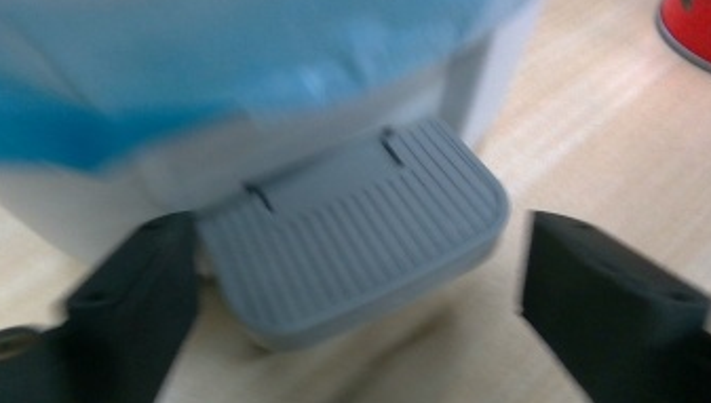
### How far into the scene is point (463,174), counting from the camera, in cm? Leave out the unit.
10.1

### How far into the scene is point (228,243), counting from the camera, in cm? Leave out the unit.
9.2

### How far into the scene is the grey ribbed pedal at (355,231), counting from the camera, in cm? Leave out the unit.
10.9

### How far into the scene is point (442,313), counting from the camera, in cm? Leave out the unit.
12.6

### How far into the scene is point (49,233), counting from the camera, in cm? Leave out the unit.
12.7

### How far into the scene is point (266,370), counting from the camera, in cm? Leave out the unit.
11.7

